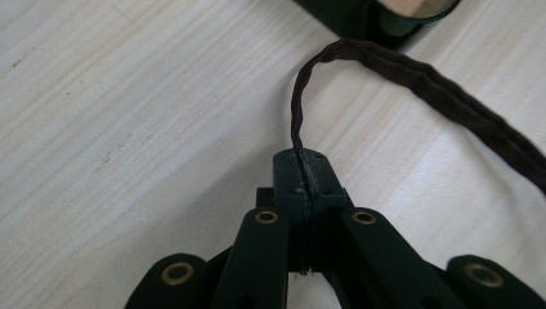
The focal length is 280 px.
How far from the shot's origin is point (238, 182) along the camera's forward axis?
116 mm

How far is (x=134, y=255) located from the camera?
0.110 meters

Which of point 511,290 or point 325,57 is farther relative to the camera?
point 325,57

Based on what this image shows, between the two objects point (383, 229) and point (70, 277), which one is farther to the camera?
point (70, 277)

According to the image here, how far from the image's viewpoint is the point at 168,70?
0.122 meters

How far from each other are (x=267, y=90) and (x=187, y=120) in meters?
0.037

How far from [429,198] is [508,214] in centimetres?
3.6

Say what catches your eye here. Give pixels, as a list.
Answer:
- braided cord (296,121)

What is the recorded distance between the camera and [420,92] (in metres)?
0.124

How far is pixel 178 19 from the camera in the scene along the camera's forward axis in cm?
12.6

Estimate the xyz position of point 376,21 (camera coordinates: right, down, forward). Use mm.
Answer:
(40, -51, 107)

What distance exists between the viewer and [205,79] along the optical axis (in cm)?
12.2

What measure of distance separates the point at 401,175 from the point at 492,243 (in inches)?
1.91

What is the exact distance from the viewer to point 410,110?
125mm

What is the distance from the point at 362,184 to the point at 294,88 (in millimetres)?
51

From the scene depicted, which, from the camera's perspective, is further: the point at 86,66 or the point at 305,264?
the point at 86,66

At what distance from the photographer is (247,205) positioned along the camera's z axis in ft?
0.377

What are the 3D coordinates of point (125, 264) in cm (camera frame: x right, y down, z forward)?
(-5.8, 4.3, 10.9)
